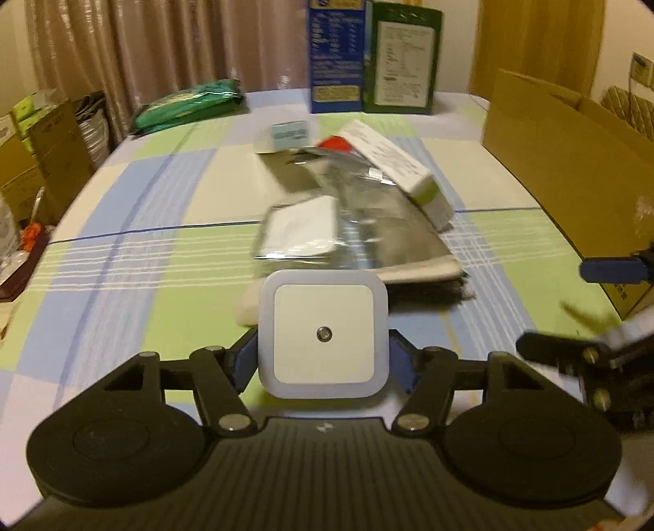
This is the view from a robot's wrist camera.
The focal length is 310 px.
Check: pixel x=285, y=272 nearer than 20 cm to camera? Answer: Yep
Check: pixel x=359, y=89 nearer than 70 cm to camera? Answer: Yep
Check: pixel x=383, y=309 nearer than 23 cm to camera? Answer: Yep
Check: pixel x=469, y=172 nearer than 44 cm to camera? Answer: Yep
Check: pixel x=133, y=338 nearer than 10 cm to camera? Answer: Nope
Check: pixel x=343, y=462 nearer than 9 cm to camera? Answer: Yep
